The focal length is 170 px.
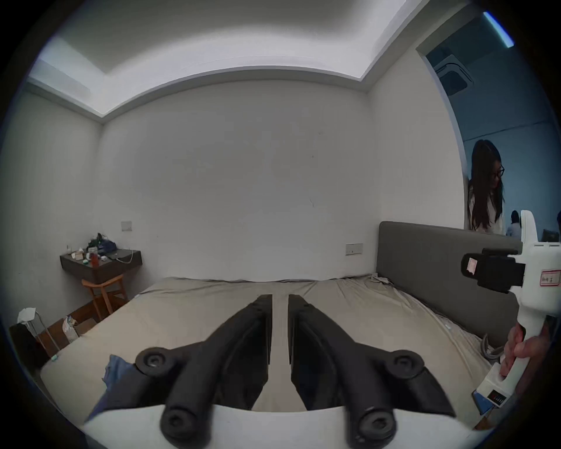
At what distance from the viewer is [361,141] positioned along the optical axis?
4.256 feet

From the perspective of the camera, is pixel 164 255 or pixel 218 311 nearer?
pixel 218 311

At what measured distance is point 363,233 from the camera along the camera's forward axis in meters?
1.367

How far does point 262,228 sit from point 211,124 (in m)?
1.008

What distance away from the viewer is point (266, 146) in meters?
1.248

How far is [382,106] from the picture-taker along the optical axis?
110.7 centimetres

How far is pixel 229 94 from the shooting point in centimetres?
117.2

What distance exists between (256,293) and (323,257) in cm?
62.0

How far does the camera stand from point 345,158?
1.301 metres

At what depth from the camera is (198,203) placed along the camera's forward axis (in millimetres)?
1246

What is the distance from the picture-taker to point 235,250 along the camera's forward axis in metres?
1.299

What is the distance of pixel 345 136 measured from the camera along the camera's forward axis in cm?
128.5

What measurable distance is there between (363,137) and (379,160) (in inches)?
10.30

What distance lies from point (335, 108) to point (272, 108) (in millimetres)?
594

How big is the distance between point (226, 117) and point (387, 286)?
1.953m

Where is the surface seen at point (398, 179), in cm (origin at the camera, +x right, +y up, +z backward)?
(96.7, 37.8, -110.8)

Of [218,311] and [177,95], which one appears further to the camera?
[177,95]

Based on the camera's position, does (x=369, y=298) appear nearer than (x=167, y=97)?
Yes

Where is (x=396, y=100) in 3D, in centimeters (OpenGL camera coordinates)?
(96.5, 103.7, -90.0)

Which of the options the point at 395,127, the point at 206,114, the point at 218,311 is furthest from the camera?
the point at 206,114

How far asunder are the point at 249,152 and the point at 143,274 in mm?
1573

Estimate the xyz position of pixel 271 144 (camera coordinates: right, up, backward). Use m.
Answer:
(-0.072, 0.656, -1.250)

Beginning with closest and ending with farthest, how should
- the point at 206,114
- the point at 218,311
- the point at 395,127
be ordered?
1. the point at 218,311
2. the point at 395,127
3. the point at 206,114
